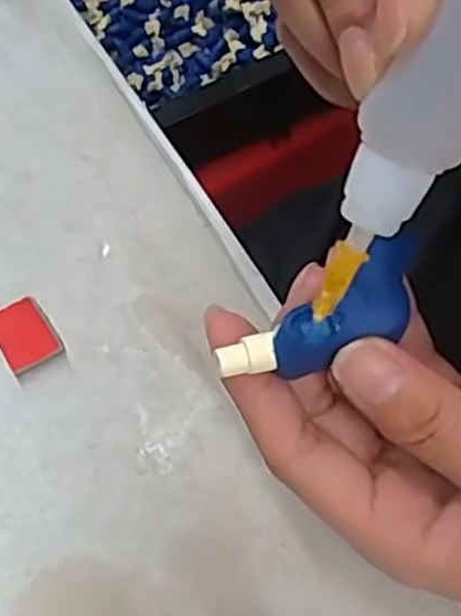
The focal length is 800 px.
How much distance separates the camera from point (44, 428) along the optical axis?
0.249 meters

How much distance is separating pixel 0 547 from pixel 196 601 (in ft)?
0.201

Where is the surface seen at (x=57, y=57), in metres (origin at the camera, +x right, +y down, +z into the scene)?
(-0.067, -0.096, 0.310)

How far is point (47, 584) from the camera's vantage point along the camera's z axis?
22.9 centimetres

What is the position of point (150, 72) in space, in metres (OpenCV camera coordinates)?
(-0.058, -0.170, 0.585)

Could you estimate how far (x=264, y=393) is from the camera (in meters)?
0.197

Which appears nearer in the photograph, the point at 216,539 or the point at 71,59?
the point at 216,539

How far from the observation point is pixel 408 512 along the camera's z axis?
0.194 meters

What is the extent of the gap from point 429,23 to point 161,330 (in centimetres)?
14.0

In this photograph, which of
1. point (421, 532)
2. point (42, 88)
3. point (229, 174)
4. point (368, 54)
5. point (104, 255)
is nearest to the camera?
point (368, 54)

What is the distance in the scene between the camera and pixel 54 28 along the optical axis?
31.5cm

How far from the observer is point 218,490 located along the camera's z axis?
241 millimetres

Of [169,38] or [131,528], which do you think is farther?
[169,38]

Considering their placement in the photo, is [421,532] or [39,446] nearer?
[421,532]

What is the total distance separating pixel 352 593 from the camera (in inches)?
8.90

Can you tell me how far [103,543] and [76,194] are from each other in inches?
4.83

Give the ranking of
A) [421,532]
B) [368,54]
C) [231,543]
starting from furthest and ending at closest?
1. [231,543]
2. [421,532]
3. [368,54]

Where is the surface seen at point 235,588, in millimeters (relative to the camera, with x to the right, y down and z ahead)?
(1, 82, 230)

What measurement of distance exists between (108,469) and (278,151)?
385mm

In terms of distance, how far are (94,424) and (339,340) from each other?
98mm

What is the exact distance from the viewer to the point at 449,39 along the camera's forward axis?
0.148m

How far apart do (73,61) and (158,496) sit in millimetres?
172

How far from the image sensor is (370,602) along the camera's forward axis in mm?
225
